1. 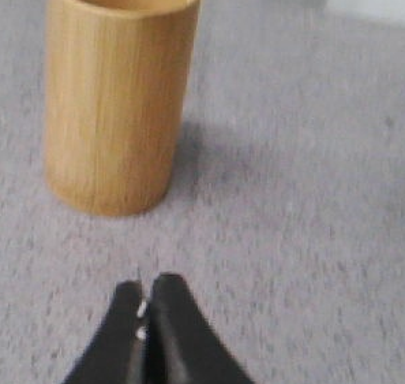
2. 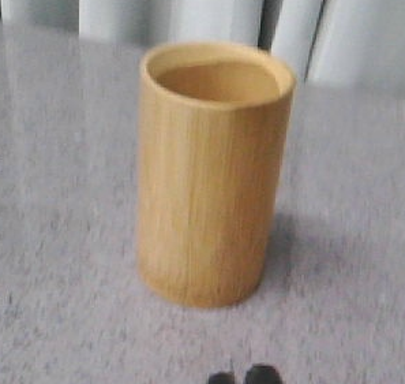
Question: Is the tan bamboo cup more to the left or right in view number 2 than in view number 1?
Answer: right

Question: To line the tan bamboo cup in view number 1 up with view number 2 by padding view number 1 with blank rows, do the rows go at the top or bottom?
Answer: top

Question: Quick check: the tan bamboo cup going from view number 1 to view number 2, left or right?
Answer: right

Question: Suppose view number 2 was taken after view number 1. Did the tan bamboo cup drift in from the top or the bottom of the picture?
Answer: the top

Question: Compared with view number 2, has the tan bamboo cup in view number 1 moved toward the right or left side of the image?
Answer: left

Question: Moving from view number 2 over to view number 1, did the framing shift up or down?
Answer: down

